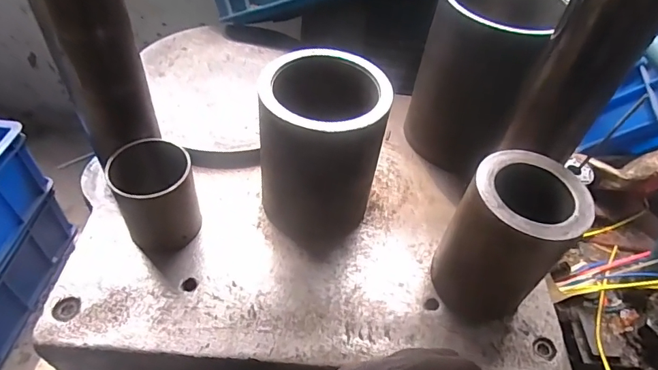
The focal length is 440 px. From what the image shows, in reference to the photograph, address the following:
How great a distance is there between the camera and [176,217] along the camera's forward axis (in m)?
0.41

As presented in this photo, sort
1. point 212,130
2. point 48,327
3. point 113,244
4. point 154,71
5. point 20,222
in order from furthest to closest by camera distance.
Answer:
point 20,222
point 154,71
point 212,130
point 113,244
point 48,327

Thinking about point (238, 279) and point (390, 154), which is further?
point (390, 154)

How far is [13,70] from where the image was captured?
108.1cm

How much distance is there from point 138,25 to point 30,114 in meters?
0.44

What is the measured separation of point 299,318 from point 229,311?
62mm

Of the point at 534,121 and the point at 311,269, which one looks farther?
the point at 311,269

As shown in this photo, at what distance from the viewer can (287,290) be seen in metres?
0.41

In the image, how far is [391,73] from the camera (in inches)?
29.20

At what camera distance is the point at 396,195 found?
49.9cm

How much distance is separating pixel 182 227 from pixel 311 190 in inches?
5.39

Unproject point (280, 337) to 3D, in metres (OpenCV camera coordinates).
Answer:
(-0.042, 0.131, 0.383)

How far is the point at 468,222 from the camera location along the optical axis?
356 millimetres

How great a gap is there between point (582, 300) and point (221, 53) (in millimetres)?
554

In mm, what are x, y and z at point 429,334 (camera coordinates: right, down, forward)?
(90, 134, 396)

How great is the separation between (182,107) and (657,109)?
607mm

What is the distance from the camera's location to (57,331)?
1.206 ft

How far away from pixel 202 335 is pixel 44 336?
127mm

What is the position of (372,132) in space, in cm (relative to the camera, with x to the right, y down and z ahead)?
(3.7, -4.4, 37.4)

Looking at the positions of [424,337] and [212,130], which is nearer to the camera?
[424,337]

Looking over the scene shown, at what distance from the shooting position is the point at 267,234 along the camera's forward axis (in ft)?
1.48

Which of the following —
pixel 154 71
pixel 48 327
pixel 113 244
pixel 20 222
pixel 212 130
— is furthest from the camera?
pixel 20 222

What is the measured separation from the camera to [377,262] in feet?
1.44
